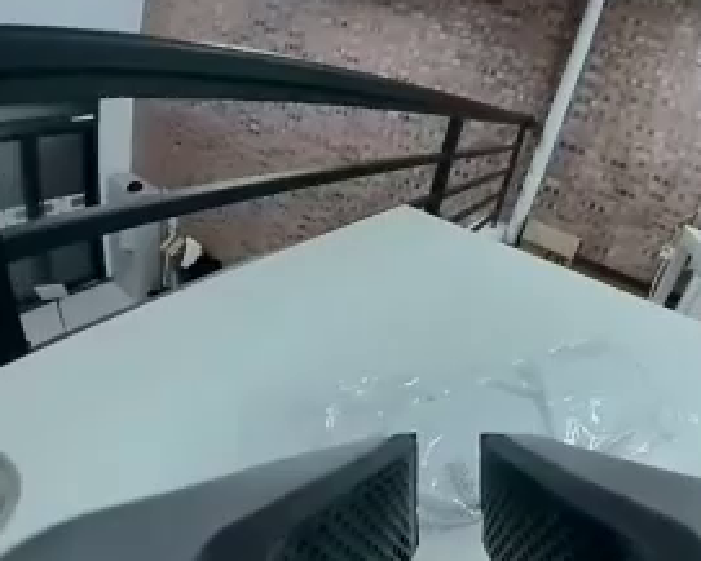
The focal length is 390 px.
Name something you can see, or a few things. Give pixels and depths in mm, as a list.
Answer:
- bag [513,391]: 334 mm

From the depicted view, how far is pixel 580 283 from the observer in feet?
1.87

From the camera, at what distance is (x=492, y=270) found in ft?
1.83

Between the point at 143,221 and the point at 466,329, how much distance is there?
1.546 feet

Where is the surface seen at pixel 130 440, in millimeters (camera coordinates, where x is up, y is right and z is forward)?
(-103, -145, 245)

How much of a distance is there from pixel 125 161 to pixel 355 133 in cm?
401.9

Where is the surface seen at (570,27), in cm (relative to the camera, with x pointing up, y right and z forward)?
(184.6, 150.3, 218.3)

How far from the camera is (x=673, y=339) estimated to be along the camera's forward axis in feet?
1.46

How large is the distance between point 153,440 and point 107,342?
0.353 feet

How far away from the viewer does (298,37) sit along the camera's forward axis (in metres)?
3.53

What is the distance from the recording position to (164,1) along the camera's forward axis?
450.3cm

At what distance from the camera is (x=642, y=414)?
1.029 ft

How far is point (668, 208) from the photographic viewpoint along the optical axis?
2.17 m

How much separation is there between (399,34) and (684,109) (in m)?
2.35

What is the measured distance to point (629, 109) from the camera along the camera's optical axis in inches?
83.68

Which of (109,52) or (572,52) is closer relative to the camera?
(109,52)

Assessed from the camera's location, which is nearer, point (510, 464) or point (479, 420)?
point (510, 464)

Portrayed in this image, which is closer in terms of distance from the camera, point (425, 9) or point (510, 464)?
point (510, 464)
